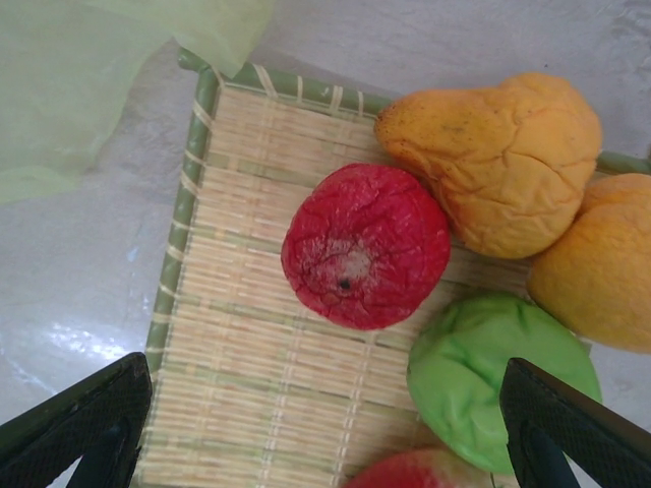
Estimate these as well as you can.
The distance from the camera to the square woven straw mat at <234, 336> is 7.8 inches.
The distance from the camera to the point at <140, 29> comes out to 7.7 inches.
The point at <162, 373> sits 7.6 inches from the camera.
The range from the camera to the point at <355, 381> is 7.9 inches.
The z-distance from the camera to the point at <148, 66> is 7.7 inches.
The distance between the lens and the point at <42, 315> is 8.0 inches.
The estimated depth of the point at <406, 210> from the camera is 5.2 inches.
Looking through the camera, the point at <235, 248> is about 7.7 inches away.
